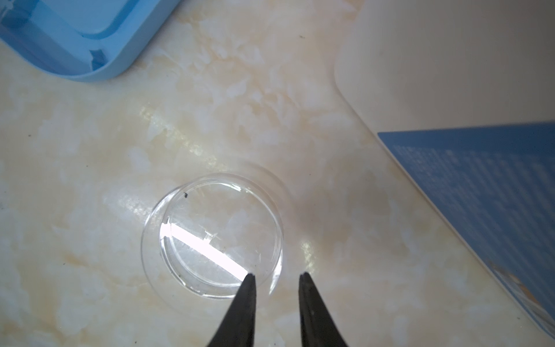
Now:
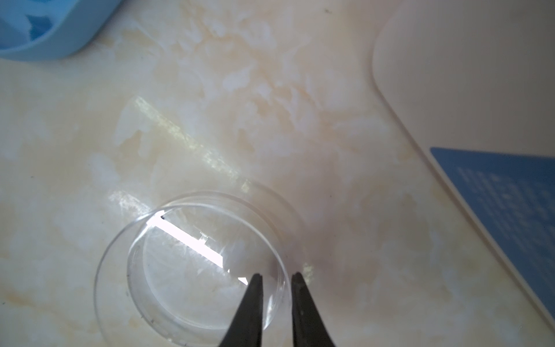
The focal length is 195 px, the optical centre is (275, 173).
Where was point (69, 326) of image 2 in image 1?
[113, 281]
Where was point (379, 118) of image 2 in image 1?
[343, 113]
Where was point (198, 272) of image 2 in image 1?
[212, 236]
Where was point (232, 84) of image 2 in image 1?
[233, 92]
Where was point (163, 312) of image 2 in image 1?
[184, 268]
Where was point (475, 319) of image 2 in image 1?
[429, 270]
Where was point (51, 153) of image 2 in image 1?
[101, 148]
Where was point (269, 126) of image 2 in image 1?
[261, 122]
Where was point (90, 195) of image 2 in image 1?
[129, 179]
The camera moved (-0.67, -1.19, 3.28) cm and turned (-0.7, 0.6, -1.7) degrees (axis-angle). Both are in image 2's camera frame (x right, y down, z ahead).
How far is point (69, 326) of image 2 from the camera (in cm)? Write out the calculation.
In image 1: (113, 281)
Lens distortion: small, but non-square pixels can throw off triangulation
Depth by eye ≈ 10.9 cm
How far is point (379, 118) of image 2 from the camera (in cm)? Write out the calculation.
In image 1: (343, 113)
Lens distortion: small
Corrected for the turn = (343, 113) rotated by (0.7, -0.6, 1.7) degrees = (343, 113)
Shift in x = 343 − 379 = -36 px
Pixels from centre = 343 − 275 = 68 px
Depth = (focal length × move right − pixels from centre × move ahead) ÷ shift = (195 × (-0.67) − 68 × 3.28) ÷ (-36) = (-130.65 − 223.04) ÷ (-36) = -353.69 ÷ (-36) = 9.8 cm
